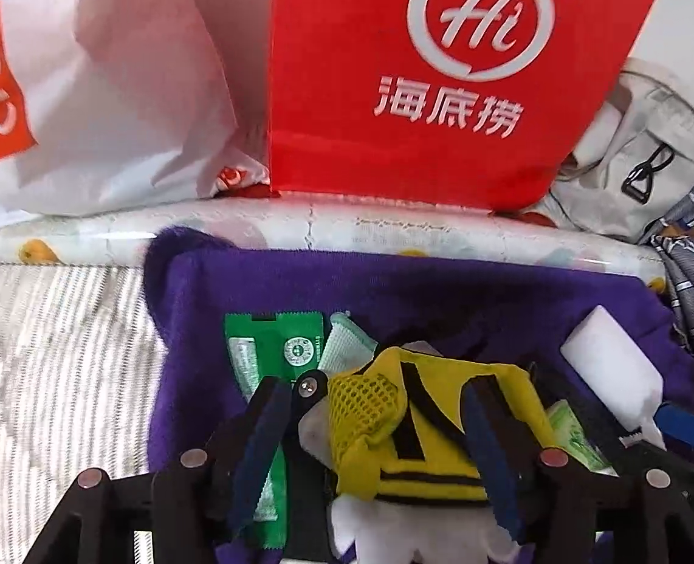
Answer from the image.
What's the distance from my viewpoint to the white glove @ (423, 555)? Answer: 4.5 inches
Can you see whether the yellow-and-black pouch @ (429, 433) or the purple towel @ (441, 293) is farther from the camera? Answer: the purple towel
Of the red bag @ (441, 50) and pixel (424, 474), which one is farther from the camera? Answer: the red bag @ (441, 50)
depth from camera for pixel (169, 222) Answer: 8.0 inches
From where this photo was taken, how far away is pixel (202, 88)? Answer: 7.7 inches
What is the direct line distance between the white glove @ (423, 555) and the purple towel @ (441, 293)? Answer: 5.7 inches
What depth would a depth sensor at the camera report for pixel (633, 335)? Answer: 8.6 inches
